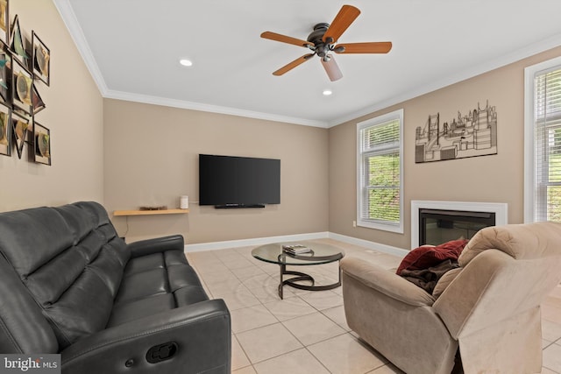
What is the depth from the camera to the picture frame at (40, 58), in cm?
181.4
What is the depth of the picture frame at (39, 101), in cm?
174.2
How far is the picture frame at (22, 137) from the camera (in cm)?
156.3
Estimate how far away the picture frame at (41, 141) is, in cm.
181.2
